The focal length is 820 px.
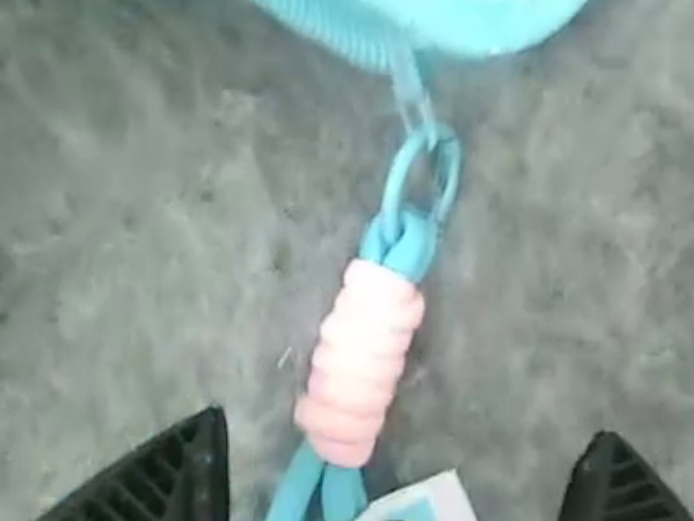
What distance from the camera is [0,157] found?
13.9 cm

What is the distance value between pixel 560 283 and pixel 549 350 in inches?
0.49

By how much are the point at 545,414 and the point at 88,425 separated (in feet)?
0.276

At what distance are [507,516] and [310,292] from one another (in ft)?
0.187

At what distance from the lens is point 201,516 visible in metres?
0.114

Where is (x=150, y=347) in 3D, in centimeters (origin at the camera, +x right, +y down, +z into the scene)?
(-3.5, 1.6, 14.5)

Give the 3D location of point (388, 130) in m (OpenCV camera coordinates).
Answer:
(0.007, -0.023, 0.146)

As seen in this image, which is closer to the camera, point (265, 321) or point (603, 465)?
point (603, 465)

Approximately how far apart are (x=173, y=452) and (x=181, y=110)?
0.060m

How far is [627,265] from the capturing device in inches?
6.01

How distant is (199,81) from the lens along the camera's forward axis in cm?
14.1

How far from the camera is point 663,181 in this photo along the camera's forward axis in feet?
0.499

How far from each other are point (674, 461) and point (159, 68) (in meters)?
0.118

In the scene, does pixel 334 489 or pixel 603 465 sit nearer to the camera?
pixel 603 465

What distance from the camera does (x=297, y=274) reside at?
0.146 m

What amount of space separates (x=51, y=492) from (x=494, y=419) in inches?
3.26

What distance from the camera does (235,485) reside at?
0.149m

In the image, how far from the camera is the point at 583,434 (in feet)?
0.508

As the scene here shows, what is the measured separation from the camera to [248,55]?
5.59 inches

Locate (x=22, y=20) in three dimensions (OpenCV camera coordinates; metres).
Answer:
(-0.054, -0.040, 0.138)
